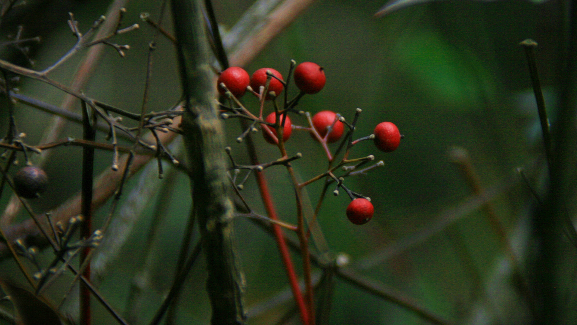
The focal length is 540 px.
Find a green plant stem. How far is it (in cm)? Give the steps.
Location: (538, 95)
Opposite edges: (528, 39), (549, 163)
Span in pixels = √((549 - 528)² + (163 - 39)²) = 126 px
Real span ≈ 2.9 cm
Depth = focal length × real span / span in pixels = 540 × 2.9 / 126 = 12.4 cm
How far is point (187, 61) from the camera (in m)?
0.104
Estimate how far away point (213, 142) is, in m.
0.107
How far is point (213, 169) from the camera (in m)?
0.108
